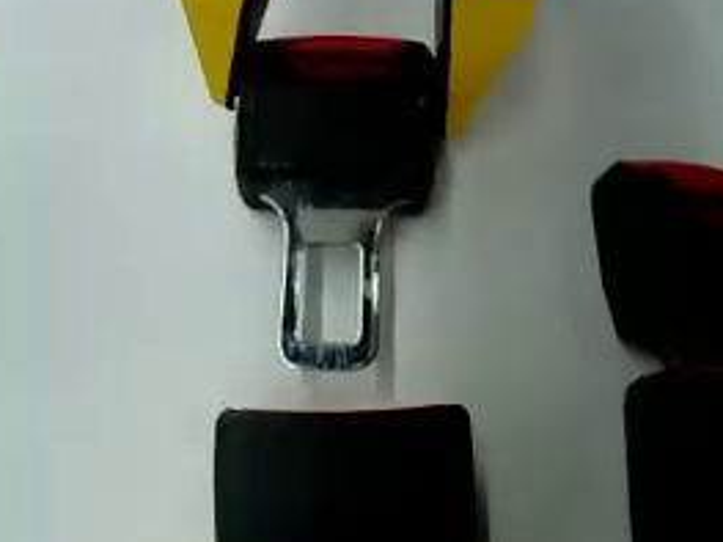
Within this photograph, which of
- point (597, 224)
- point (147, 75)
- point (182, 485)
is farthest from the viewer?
point (147, 75)

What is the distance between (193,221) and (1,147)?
3.07 inches

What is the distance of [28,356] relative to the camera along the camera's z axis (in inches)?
5.50

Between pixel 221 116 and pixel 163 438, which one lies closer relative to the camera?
pixel 163 438

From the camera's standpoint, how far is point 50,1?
0.19 meters

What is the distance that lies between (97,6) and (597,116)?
0.18 m

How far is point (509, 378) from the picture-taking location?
141 millimetres

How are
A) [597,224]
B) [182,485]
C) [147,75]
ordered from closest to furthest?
[182,485], [597,224], [147,75]

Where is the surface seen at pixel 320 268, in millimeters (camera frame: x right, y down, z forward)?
(-11, -1, 150)

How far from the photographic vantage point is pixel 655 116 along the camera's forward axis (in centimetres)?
17.1

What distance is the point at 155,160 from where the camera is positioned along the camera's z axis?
6.31 inches

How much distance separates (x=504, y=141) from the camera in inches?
6.49

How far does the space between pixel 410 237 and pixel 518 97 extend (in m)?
0.06

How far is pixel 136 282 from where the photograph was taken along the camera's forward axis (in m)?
0.15

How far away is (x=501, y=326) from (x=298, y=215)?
5.8 cm

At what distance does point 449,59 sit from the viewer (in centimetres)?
13.5

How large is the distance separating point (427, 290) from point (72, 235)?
0.10 meters

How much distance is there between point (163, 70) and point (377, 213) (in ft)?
0.29

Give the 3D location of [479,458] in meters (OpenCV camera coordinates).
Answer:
(0.029, 0.045, 0.134)

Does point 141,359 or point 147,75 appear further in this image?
point 147,75

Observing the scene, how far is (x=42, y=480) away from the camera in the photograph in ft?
0.42

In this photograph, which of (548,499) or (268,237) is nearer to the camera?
(548,499)

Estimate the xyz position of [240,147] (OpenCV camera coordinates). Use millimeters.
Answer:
(-29, -30, 138)
